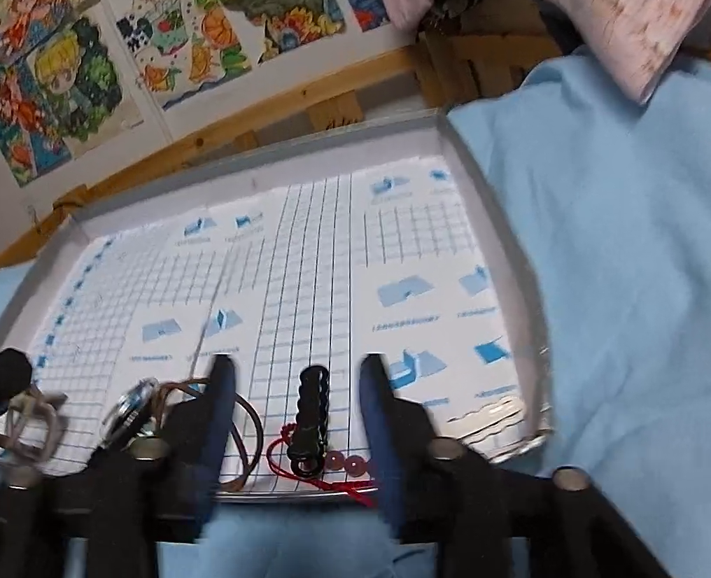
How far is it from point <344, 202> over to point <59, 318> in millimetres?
235 millimetres or so.
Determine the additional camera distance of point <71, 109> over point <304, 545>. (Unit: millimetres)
About 777 millimetres further away.
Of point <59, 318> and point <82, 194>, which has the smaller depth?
Closer: point <59, 318>
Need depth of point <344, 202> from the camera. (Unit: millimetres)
Somewhere near 289 millimetres.
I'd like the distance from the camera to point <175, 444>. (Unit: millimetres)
Estimated at 72 millimetres.
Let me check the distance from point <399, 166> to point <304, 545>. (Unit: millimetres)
Estimated: 251 millimetres.
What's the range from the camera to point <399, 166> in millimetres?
303 millimetres from the camera.
